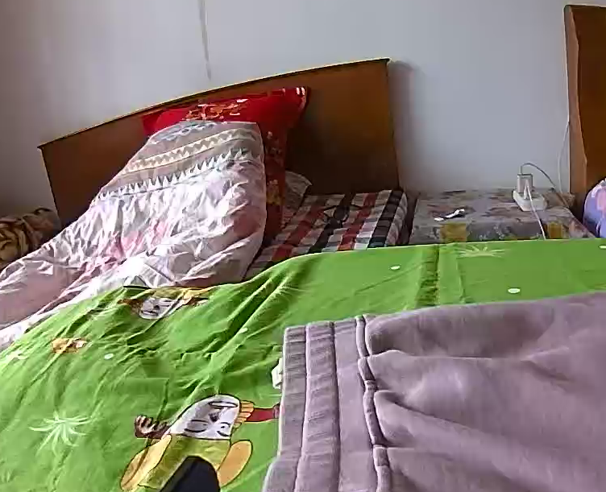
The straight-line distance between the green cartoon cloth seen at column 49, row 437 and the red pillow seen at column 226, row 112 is 137.2cm.
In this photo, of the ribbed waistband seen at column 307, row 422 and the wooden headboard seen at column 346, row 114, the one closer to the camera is the ribbed waistband.
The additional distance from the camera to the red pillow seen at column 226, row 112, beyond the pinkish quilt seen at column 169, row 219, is 27.2cm.
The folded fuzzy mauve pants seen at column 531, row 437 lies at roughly 20.8cm from the camera.
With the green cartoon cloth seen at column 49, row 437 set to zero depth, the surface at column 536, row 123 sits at 119.1cm.
